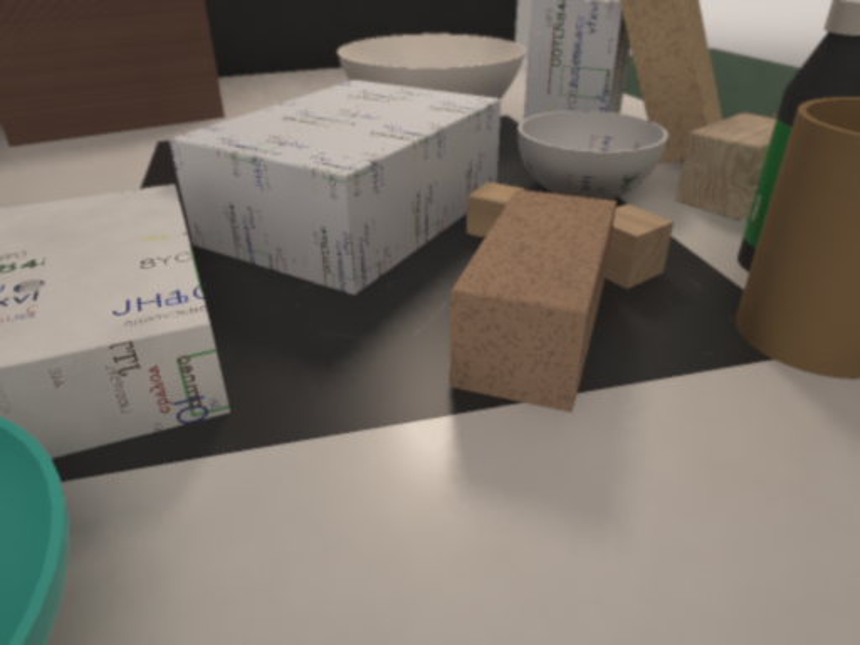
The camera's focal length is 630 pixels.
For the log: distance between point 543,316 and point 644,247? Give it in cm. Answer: about 12 cm
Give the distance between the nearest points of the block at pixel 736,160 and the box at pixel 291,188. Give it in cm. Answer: about 12 cm
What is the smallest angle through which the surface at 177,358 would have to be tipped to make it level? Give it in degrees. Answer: about 90 deg
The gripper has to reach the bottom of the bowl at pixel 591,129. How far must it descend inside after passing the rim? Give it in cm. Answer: about 4 cm
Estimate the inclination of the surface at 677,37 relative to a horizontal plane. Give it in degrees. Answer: about 90 deg
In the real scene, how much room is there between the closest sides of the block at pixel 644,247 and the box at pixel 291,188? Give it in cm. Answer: about 9 cm
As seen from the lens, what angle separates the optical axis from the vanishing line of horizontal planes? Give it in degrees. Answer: about 33 deg
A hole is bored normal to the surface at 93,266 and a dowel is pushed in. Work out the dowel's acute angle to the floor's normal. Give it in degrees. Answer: about 0 deg
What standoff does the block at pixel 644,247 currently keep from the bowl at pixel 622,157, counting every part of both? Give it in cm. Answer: about 6 cm
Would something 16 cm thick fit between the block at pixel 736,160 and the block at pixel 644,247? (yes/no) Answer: no
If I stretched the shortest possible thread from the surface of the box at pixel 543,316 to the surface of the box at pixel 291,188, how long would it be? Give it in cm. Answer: about 6 cm
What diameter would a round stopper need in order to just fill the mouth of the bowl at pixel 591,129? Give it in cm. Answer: about 10 cm
